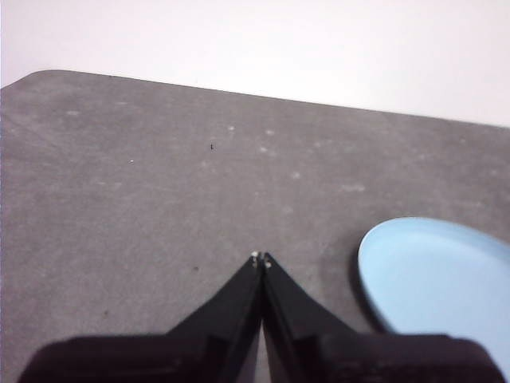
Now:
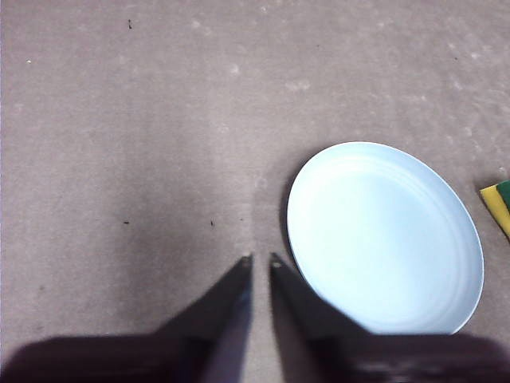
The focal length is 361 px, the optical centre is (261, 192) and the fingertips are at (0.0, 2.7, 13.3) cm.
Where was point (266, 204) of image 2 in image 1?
[334, 268]
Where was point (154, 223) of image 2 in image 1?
[222, 272]
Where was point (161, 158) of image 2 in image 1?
[231, 225]
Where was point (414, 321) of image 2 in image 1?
out of view
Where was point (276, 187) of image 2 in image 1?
[343, 256]
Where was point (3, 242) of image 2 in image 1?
[79, 272]
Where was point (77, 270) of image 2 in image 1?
[143, 302]
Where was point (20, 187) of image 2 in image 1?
[105, 234]
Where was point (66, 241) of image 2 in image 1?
[137, 277]
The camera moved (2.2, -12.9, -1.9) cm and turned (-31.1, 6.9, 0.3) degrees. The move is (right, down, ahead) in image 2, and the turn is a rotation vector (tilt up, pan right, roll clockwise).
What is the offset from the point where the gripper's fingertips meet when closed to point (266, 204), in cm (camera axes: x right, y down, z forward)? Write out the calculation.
Match in image 1: (334, 268)
Lens distortion: small
With the camera's turn undone = (334, 268) rotated by (31.1, -6.9, -0.3) degrees = (290, 66)
Disparity in y = 66 - 204 = -138 px
Pixels from centre = 66 - 192 = -126 px
Depth = (focal length · move down - pixels from centre · move ahead) / disparity = (361 · (-12.9) - (-126) · (-1.9)) / (-138) = (-4656.9 - 239.4) / (-138) = -4896.3 / (-138) = 35.5 cm
Right of the camera = (x - centre x) · depth / focal length = (266 - 261) · 35.5 / 361 = 0.5 cm
Down from the camera = (y - centre y) · depth / focal length = (204 - 192) · 35.5 / 361 = 1.2 cm
Offset = (right, down, depth) - fingertips = (0.5, 1.2, 35.5) - (0.0, 2.7, 13.3) = (0.5, -1.5, 22.2) cm
If I closed now, would that point be between the fingertips? no
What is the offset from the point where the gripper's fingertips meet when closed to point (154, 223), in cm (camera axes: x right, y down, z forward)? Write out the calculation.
Match in image 1: (222, 272)
Lens distortion: small
With the camera's turn undone = (222, 272) rotated by (31.1, -6.9, -0.3) degrees = (174, 70)
Disparity in y = 70 - 223 = -153 px
Pixels from centre = 70 - 192 = -122 px
Depth = (focal length · move down - pixels from centre · move ahead) / disparity = (361 · (-12.9) - (-122) · (-1.9)) / (-153) = (-4656.9 - 231.8) / (-153) = -4888.7 / (-153) = 32.0 cm
Right of the camera = (x - centre x) · depth / focal length = (154 - 261) · 32.0 / 361 = -9.5 cm
Down from the camera = (y - centre y) · depth / focal length = (223 - 192) · 32.0 / 361 = 2.7 cm
Offset = (right, down, depth) - fingertips = (-9.5, 2.7, 32.0) - (0.0, 2.7, 13.3) = (-9.5, 0.0, 18.7) cm
If I closed now, would that point be between the fingertips? no
